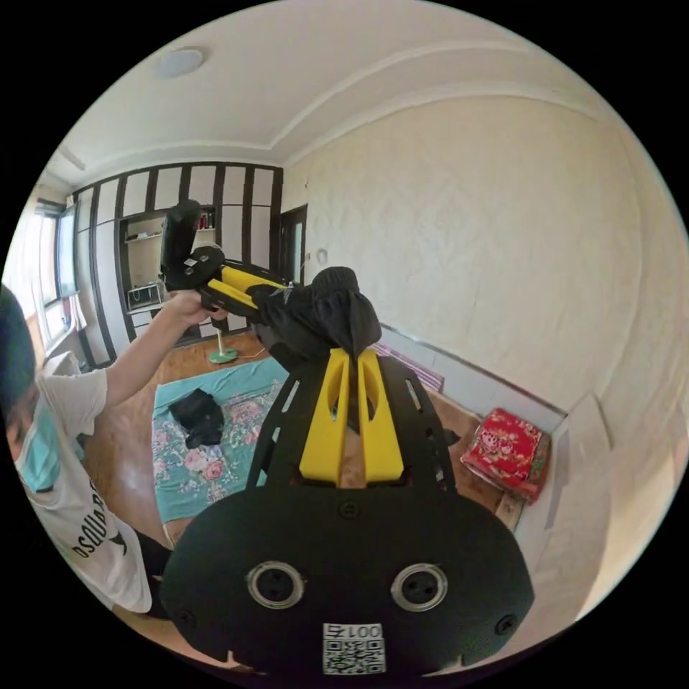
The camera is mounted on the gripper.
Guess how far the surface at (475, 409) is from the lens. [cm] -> 111.1 cm.
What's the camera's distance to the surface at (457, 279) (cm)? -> 107.2 cm.
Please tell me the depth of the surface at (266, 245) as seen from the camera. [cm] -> 280.1 cm.
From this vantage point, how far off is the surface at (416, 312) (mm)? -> 1357 mm.
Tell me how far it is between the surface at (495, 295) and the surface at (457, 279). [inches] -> 9.9 in.
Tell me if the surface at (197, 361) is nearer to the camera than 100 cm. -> No.
